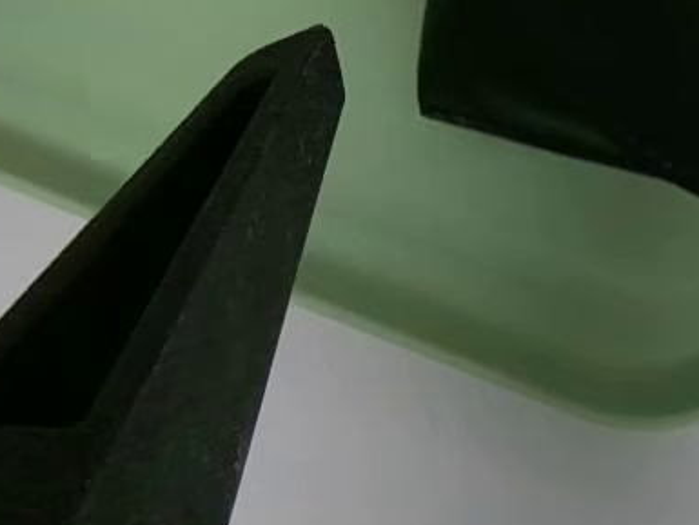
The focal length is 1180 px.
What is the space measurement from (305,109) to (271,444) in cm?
16.0

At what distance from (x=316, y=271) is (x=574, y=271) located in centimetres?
5.3

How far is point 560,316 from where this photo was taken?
0.233 metres

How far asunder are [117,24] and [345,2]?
4.9 centimetres

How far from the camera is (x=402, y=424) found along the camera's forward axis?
25.1 centimetres

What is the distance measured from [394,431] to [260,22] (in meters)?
0.087

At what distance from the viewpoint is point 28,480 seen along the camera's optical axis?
0.077 m

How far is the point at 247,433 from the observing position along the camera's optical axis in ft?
0.341

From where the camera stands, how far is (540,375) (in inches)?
9.34

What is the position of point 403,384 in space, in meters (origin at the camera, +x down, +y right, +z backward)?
(0.024, 0.012, -0.250)

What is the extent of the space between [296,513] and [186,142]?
0.565 feet

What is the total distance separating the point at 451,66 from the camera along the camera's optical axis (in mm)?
217

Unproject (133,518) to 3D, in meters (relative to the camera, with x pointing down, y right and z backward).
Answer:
(0.016, -0.013, -0.083)

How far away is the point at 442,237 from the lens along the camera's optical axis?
0.239 meters

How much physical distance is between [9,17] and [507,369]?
4.93 inches

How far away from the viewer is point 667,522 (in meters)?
0.234

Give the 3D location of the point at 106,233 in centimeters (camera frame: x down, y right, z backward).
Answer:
(-0.2, -1.7, -9.5)

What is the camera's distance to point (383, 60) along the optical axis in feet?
0.776
